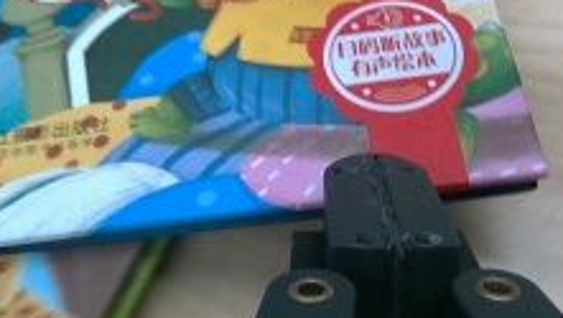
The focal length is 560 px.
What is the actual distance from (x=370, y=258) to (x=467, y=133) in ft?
0.163

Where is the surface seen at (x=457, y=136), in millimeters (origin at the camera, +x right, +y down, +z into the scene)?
(36, -5, 111)

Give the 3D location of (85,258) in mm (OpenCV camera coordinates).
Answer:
(-44, 22, 128)

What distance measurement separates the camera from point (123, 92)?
130 millimetres

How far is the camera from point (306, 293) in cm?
7.2

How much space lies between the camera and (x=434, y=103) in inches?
4.53

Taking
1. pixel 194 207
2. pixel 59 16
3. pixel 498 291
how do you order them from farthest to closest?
pixel 59 16 → pixel 194 207 → pixel 498 291

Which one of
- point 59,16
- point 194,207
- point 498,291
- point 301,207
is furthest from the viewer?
point 59,16

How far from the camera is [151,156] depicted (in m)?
0.122

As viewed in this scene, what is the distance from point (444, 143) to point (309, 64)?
35 millimetres

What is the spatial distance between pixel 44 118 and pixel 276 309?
0.084 m

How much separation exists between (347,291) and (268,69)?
6.9 cm

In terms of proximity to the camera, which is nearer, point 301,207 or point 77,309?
point 301,207

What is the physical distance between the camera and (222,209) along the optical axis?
0.375 ft

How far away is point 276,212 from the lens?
0.095 meters

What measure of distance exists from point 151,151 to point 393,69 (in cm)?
5.5

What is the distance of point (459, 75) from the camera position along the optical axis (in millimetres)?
117

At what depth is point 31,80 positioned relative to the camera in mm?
133

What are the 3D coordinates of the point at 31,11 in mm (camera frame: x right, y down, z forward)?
(-63, -38, 147)

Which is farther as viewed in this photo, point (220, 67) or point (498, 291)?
point (220, 67)

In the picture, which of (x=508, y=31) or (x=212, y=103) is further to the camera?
(x=508, y=31)

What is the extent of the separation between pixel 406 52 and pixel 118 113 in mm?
66

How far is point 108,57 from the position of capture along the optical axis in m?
0.136
